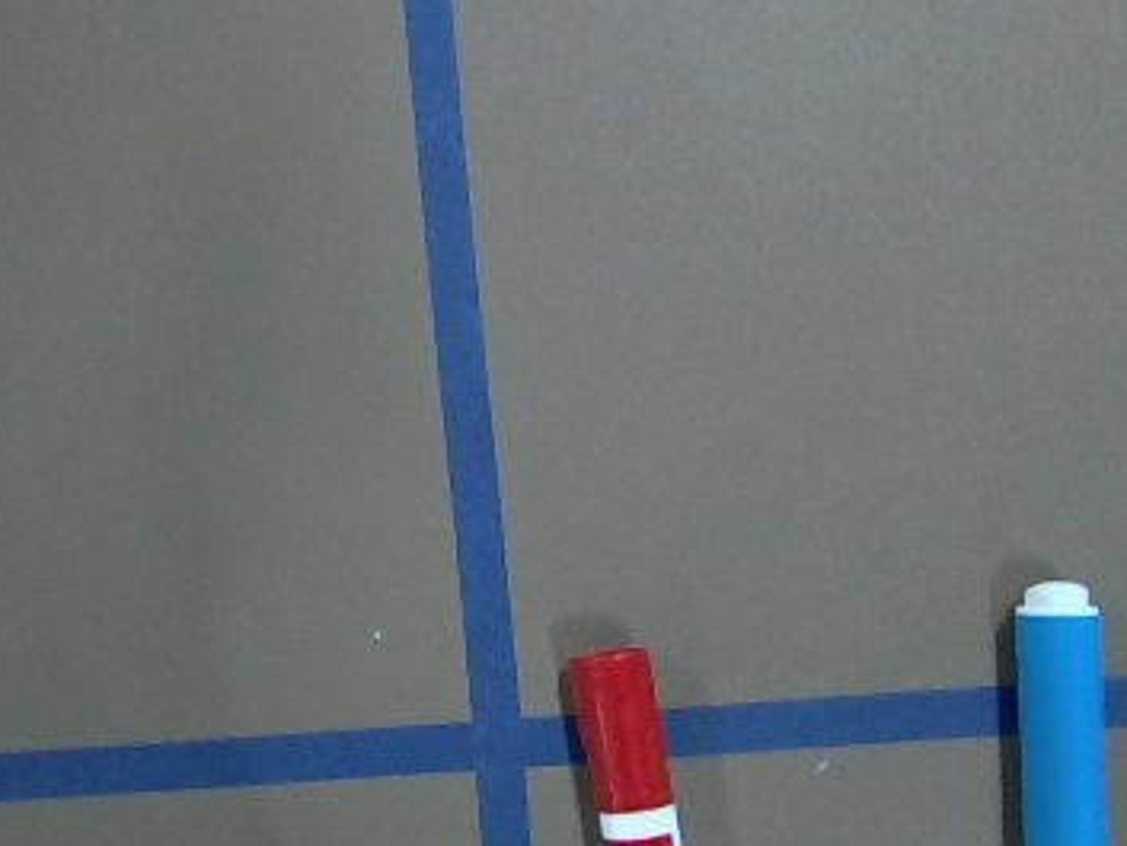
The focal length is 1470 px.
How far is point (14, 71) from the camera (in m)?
0.31
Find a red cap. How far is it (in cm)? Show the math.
Position in the image: (614, 681)
Endpoints: (606, 654), (636, 808)
Span in pixels = √((636 − 606)² + (808 − 654)²) = 157 px
Real span ≈ 3.0 cm
Distance from the camera = focal length × real span / span in pixels = 1470 × 3.0 / 157 = 28.1 cm
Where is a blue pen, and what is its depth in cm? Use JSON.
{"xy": [1061, 643], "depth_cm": 28.4}
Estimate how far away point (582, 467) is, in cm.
30.2
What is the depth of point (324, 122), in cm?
30.9
